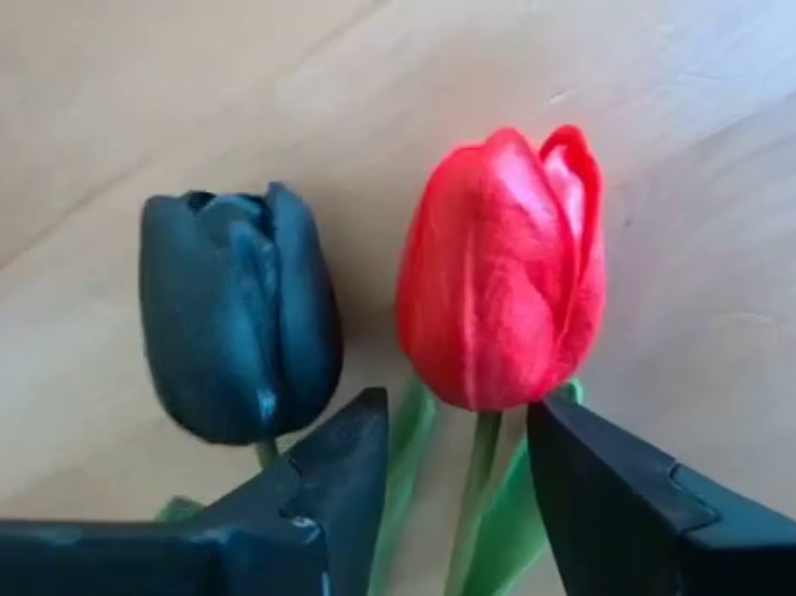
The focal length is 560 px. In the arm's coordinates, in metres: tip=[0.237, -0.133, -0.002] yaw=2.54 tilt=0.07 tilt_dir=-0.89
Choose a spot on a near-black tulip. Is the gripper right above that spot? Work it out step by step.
Near-black tulip: pixel (238, 299)
Spot straight below the gripper: (440, 390)
Offset right in the image: about -0.032 m
Offset up in the image: about 0.028 m
Image right, in the arm's axes = (cos(yaw), sin(yaw)) = (cos(2.54), sin(2.54)) = (-0.824, 0.566)
Image up, in the arm's axes = (-sin(yaw), cos(yaw)) = (-0.566, -0.824)
Move = offset right * image right + offset up * image up = -0.032 * (-0.824, 0.566) + 0.028 * (-0.566, -0.824) = (0.011, -0.041) m
New position = tip + move = (0.237, -0.133) + (0.011, -0.041) = (0.248, -0.174) m
Distance to move = sqrt(0.011^2 + (-0.041)^2) = 0.042 m
Lined up (within 0.02 m)? 0.042 >= 0.02, so no
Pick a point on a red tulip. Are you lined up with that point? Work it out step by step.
Red tulip: pixel (501, 289)
Spot straight below the gripper: (440, 390)
Offset right in the image: about 0.007 m
Offset up in the image: about 0.031 m
Image right, in the arm's axes = (cos(yaw), sin(yaw)) = (cos(2.54), sin(2.54)) = (-0.824, 0.566)
Image up, in the arm's axes = (-sin(yaw), cos(yaw)) = (-0.566, -0.824)
Move = offset right * image right + offset up * image up = 0.007 * (-0.824, 0.566) + 0.031 * (-0.566, -0.824) = (-0.023, -0.022) m
New position = tip + move = (0.237, -0.133) + (-0.023, -0.022) = (0.214, -0.155) m
Distance to move = sqrt((-0.023)^2 + (-0.022)^2) = 0.032 m
Lined up (within 0.02 m)? 0.032 >= 0.02, so no
